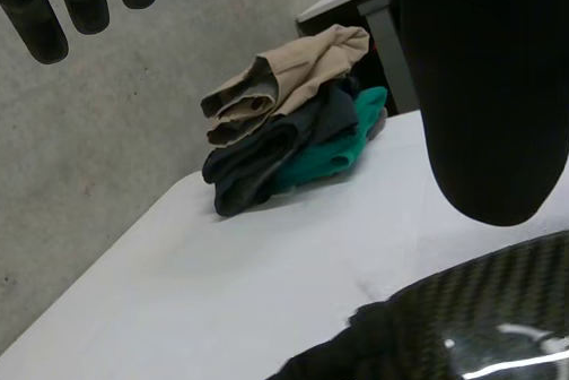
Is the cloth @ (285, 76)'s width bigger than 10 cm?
nope
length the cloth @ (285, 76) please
roughly 26.1 cm
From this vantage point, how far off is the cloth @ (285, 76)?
roughly 55.5 cm
